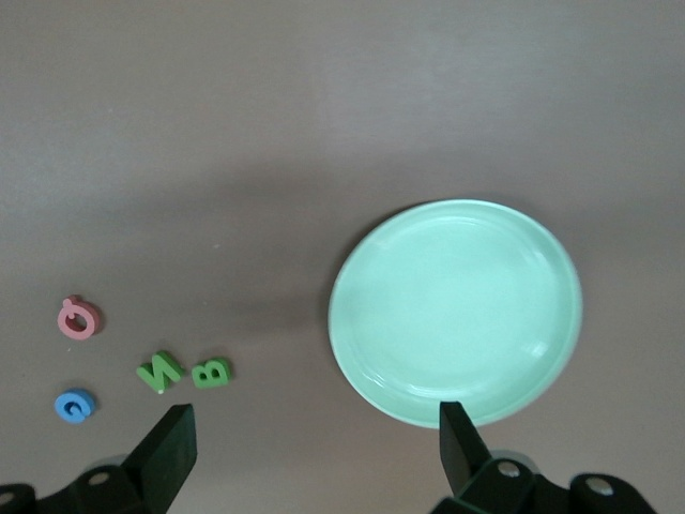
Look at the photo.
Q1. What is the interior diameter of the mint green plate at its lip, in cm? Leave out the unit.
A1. 19.1

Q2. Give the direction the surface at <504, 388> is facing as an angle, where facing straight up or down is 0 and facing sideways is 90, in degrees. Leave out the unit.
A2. 45

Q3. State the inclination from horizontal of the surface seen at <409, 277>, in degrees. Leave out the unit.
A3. 1

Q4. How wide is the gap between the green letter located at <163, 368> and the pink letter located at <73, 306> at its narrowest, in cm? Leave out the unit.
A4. 4.8

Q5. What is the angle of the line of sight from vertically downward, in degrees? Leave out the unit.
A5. 16

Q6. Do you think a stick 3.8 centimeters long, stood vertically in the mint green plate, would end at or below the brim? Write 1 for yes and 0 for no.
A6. 0

